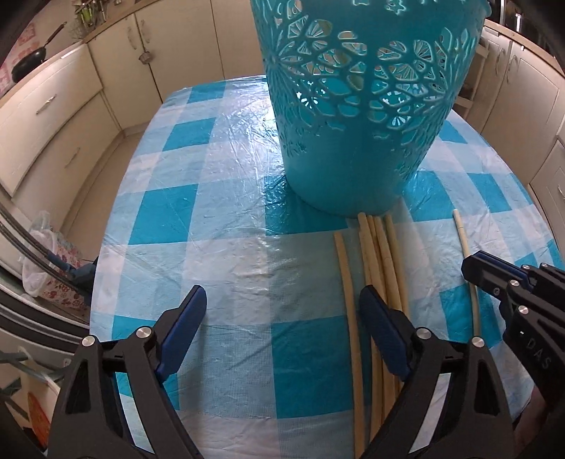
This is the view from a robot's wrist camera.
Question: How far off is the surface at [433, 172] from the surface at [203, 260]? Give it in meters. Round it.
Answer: 0.22 meters

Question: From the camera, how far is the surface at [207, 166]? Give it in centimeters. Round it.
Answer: 18 centimeters

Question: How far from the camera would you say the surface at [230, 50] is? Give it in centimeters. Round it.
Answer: 69 centimeters

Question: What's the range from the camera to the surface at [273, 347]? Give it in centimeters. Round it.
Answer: 10 centimeters

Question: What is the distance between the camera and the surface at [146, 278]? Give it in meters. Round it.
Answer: 0.13 meters

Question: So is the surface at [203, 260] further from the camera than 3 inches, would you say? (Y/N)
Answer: Y

